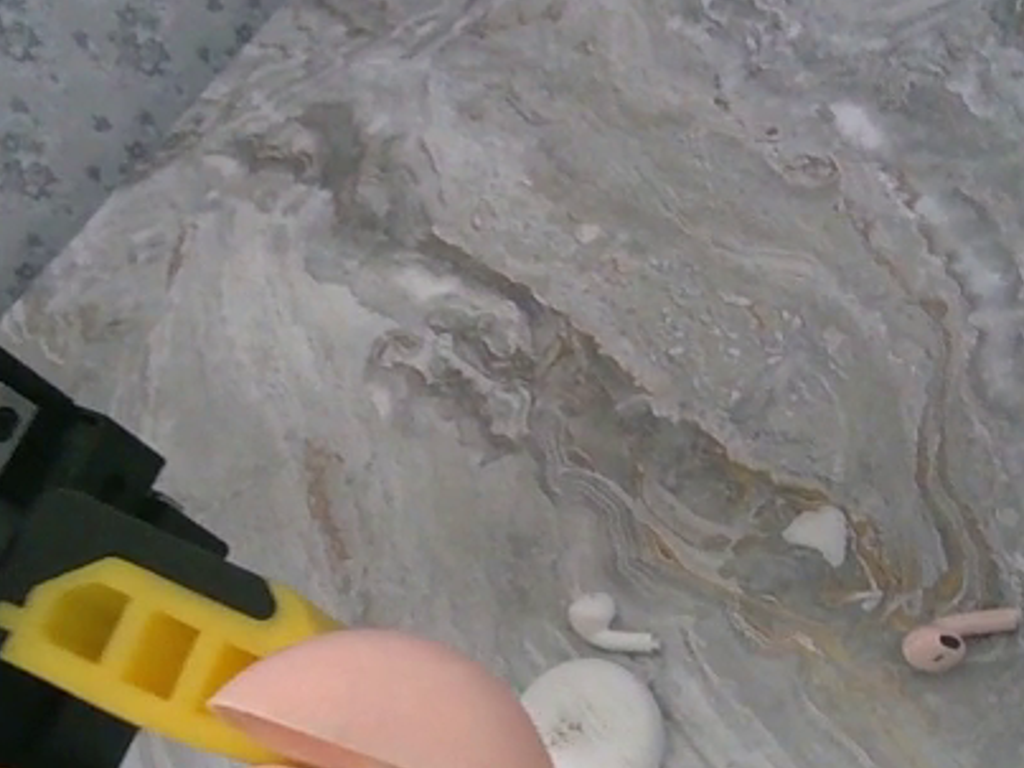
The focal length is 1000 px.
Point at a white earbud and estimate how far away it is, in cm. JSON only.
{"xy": [590, 614], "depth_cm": 33.4}
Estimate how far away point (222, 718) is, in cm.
12.1
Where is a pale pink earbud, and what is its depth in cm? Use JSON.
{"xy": [931, 649], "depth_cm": 27.4}
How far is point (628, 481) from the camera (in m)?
0.361
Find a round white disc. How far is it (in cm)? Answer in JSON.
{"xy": [598, 715], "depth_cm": 30.1}
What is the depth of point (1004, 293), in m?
0.328
